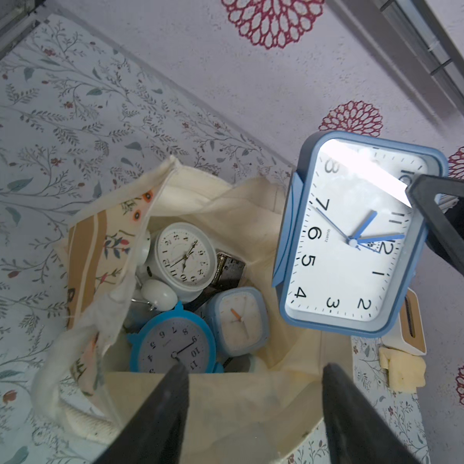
Q1. Would the slab-shaped blue clock at (353, 232) survive a crop that discards the left half of the image?
A1. yes

Q2. Imagine walking toward the camera from a point far beyond both objects along its line of sight. Which would you reach second, the white round clock at (180, 263) or the slab-shaped blue clock at (353, 232)?
A2. the slab-shaped blue clock

Q3. A curtain drawn across the picture starting from the left side would cover which first, the blue alarm clock at (175, 339) or the slab-shaped blue clock at (353, 232)?
A3. the blue alarm clock

Q4. Cropping away the lower part of the picture bit by bit, which of the blue alarm clock at (175, 339) or the white round clock at (180, 263) is the last to remain?
A4. the white round clock

Q5. To bring the camera into contact with one of the slab-shaped blue clock at (353, 232) or the white round clock at (180, 263), which needs less travel?
A5. the slab-shaped blue clock

